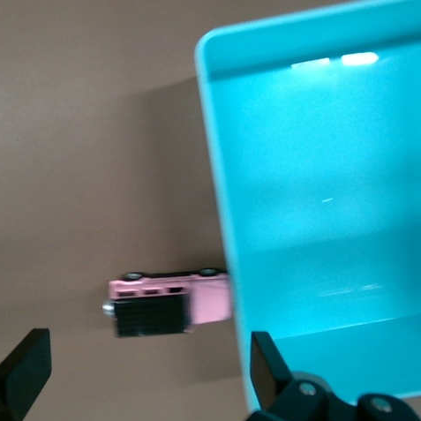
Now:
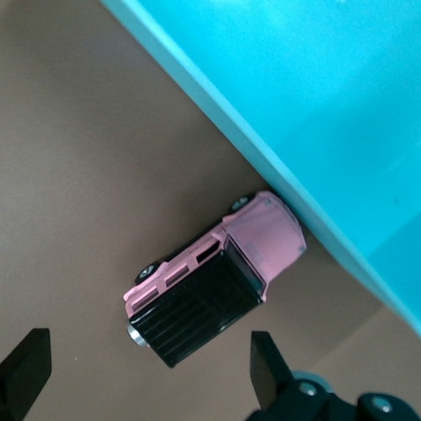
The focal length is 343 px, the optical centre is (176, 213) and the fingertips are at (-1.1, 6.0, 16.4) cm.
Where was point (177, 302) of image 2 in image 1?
[143, 306]
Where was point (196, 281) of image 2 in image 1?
[160, 302]
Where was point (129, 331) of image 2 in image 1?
[103, 303]
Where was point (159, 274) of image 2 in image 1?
[141, 283]
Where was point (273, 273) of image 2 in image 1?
[201, 320]
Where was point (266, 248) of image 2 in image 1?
[206, 305]
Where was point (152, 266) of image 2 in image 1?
[139, 274]
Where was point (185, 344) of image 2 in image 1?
[134, 330]
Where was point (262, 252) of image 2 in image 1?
[203, 306]
